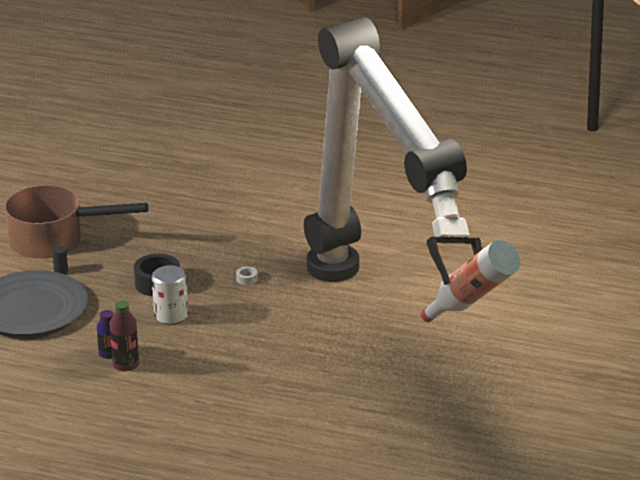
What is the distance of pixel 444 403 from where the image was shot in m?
5.295

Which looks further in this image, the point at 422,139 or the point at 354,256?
the point at 354,256

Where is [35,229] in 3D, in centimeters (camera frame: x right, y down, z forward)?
(-64.2, -2.4, 575.4)

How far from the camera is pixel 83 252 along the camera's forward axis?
19.085ft

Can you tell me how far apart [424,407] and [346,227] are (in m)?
0.547

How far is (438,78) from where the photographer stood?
6489 mm

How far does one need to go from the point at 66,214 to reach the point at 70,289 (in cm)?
29.8

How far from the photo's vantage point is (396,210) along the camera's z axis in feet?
19.514

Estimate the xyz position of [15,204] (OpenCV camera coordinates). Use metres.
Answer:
(-0.701, -0.082, 5.871)

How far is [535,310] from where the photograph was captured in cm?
558.3

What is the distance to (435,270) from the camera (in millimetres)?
5726

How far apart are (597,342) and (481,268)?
0.499 meters

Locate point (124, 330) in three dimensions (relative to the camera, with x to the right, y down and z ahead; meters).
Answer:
(-0.411, 0.190, 5.359)

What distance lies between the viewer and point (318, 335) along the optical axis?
5.515 m

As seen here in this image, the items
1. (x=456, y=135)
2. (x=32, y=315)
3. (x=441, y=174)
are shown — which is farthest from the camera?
(x=456, y=135)

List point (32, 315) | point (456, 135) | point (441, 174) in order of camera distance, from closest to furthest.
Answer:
1. point (441, 174)
2. point (32, 315)
3. point (456, 135)

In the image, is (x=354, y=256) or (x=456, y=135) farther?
(x=456, y=135)

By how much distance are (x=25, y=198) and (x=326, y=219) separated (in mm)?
743

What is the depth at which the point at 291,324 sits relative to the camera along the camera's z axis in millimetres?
5553

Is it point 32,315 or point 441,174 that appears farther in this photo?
point 32,315

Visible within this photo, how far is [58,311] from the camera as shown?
560.6 centimetres

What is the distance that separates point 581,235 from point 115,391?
3.887ft

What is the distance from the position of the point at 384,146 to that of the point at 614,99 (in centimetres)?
61.9
